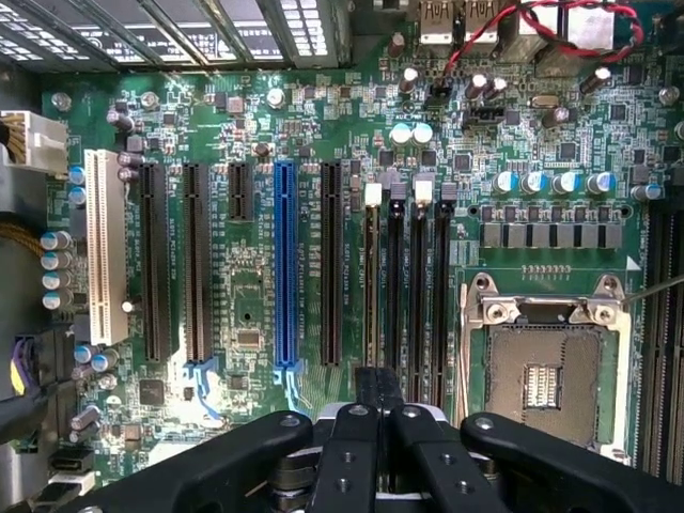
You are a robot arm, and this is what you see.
What's the camera depth reading for the spot at (x=450, y=389) in cm?
19.1
Tell me the distance between the camera and the green motherboard at (x=258, y=140). Answer in cm.
18.9
Does the square metal CPU socket fall at a range of less than 40 cm from the camera? Reply YES or NO.
YES
